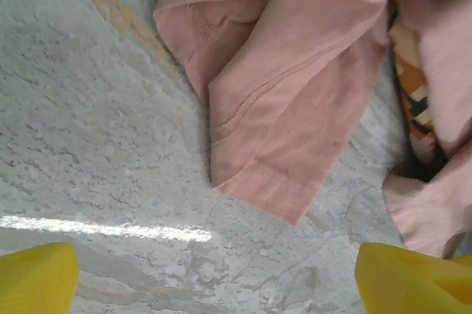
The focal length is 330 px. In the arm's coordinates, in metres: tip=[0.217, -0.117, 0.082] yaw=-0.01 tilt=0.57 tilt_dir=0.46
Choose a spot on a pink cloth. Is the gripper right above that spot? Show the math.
Pink cloth: at (278, 37)
Where the gripper would land: (142, 188)
Gap right in the picture ~ 0.062 m
Gap up in the picture ~ 0.070 m
Picture right, in the arm's axes = (cos(yaw), sin(yaw)) = (cos(-0.01), sin(-0.01)) = (1.000, -0.010)
Picture up, in the arm's axes = (-sin(yaw), cos(yaw)) = (0.010, 1.000)
Move = gap right * picture right + gap up * picture up = 0.062 * (1.000, -0.010) + 0.070 * (0.010, 1.000) = (0.063, 0.069) m
New position = tip + move = (0.217, -0.117) + (0.063, 0.069) = (0.280, -0.048) m
Distance to move = sqrt(0.063**2 + 0.069**2) = 0.093 m
Lined up (within 0.02 m)? 0.093 >= 0.02, so no
